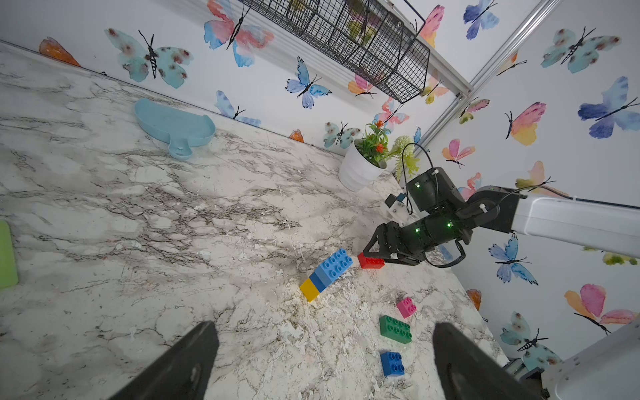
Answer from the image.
TCP advance needed to reach the long red brick: 0.342 m
the long red brick left/right of gripper: Right
